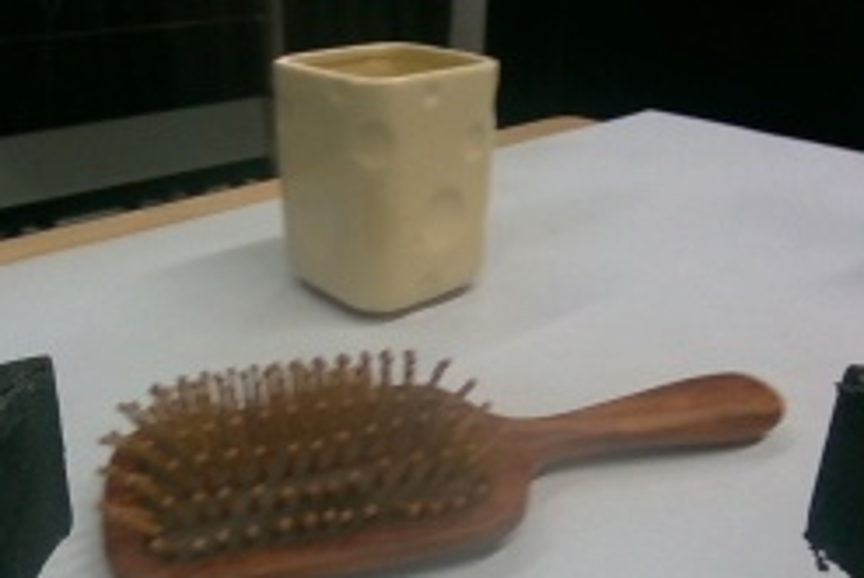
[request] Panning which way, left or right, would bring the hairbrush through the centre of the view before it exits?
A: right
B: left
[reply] B: left
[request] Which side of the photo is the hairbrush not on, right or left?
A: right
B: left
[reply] A: right
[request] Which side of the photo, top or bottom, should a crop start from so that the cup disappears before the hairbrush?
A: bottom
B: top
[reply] B: top
